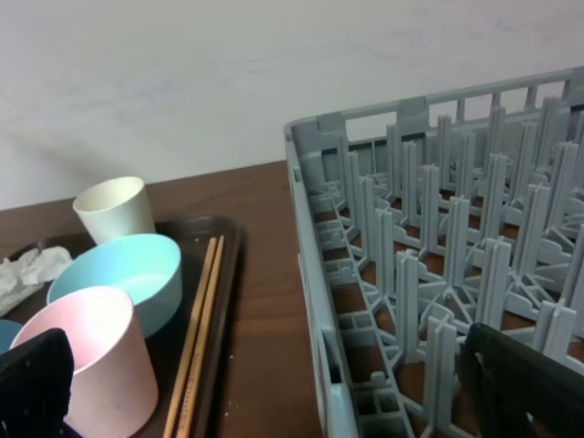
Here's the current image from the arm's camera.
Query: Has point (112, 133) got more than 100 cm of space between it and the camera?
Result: No.
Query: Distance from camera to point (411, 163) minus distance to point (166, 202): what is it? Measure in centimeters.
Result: -16.1 cm.
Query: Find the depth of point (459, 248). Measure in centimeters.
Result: 30.3 cm.
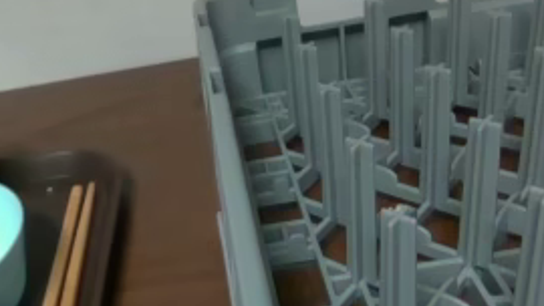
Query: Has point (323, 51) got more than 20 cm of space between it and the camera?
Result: Yes.
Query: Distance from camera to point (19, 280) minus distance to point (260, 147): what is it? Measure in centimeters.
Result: -11.6 cm.
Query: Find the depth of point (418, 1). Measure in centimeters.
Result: 48.1 cm.
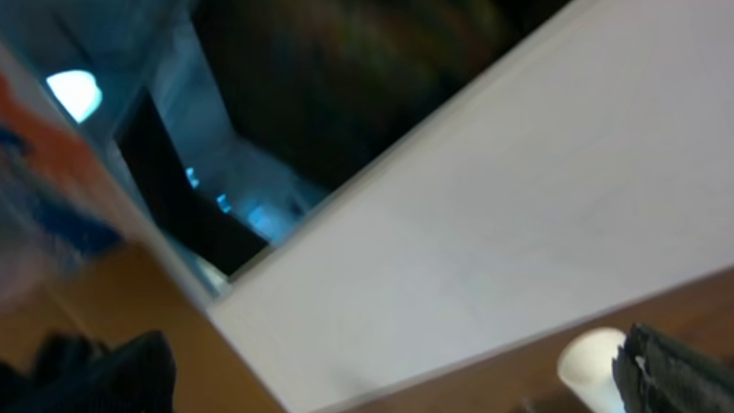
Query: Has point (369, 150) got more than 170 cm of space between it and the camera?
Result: No.
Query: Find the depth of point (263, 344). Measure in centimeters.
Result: 108.5 cm.
